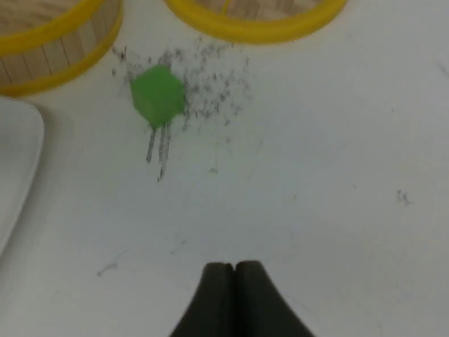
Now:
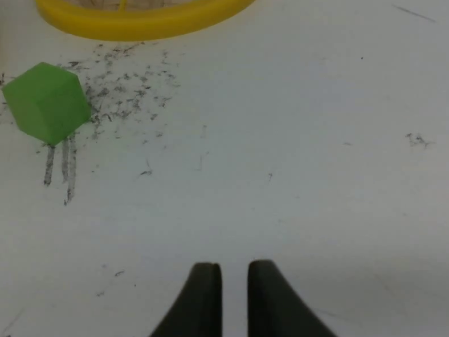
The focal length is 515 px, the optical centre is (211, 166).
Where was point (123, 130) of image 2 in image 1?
[204, 128]
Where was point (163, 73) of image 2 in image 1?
[242, 81]
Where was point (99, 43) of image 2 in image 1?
[200, 36]
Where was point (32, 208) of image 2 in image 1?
[136, 176]
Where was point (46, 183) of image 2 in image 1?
[147, 160]
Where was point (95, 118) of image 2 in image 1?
[186, 112]
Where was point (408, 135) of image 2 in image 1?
[398, 192]
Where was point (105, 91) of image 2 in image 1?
[197, 87]
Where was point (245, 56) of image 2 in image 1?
[307, 83]
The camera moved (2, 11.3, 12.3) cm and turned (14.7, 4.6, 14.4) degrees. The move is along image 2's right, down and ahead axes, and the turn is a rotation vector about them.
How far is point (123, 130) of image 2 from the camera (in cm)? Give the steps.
Match in image 1: (204, 128)
Lens distortion: small
With the camera's turn undone = (204, 128) rotated by (-14.7, -4.6, -14.4) degrees = (170, 268)
Parallax in y = 268 - 130 = 138 px
Pixels from centre = 268 - 166 = 102 px
Depth = (focal length * move down - pixels from centre * move ahead) / parallax = (515 * 11.3 - 102 * 12.3) / 138 = (5819.5 - 1254.6) / 138 = 4564.9 / 138 = 33.1 cm
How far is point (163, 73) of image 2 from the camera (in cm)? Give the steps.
Match in image 1: (242, 81)
Lens distortion: small
With the camera's turn undone = (242, 81) rotated by (-14.7, -4.6, -14.4) degrees = (195, 213)
Parallax in y = 213 - 73 = 140 px
Pixels from centre = 213 - 166 = 47 px
Depth = (focal length * move down - pixels from centre * move ahead) / parallax = (515 * 11.3 - 47 * 12.3) / 140 = (5819.5 - 578.1) / 140 = 5241.4 / 140 = 37.4 cm
